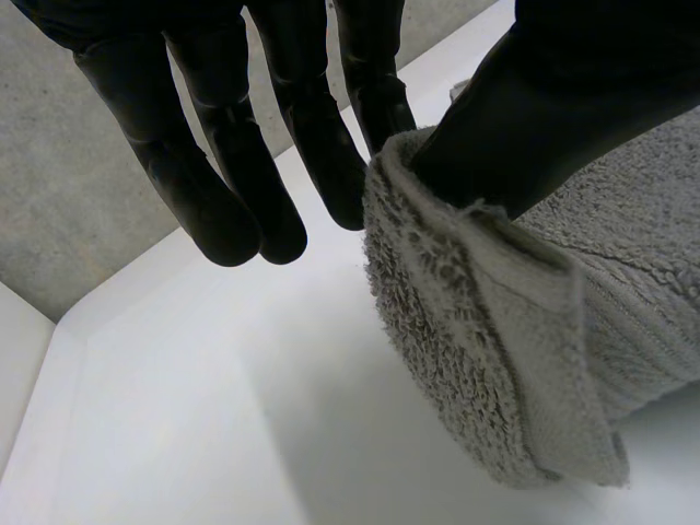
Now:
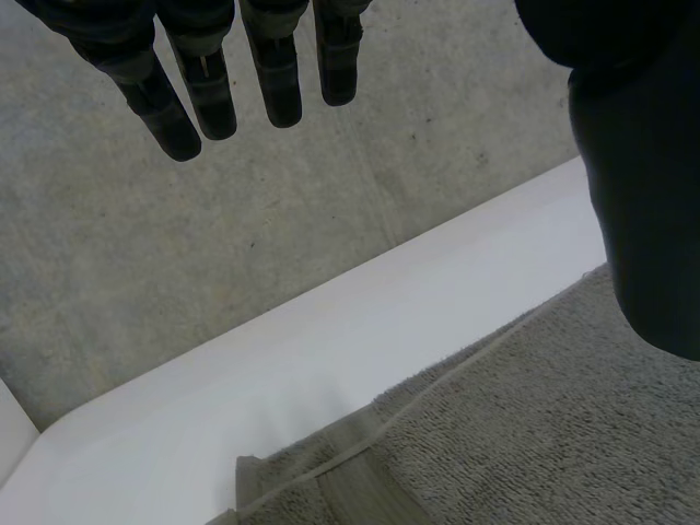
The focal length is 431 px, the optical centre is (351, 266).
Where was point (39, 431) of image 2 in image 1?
[55, 322]
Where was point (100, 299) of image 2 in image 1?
[72, 187]
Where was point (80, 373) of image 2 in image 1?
[75, 264]
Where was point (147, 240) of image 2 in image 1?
[103, 115]
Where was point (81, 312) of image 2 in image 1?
[56, 203]
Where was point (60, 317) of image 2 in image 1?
[36, 212]
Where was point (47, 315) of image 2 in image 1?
[22, 211]
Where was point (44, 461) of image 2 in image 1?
[69, 344]
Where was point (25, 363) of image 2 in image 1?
[17, 262]
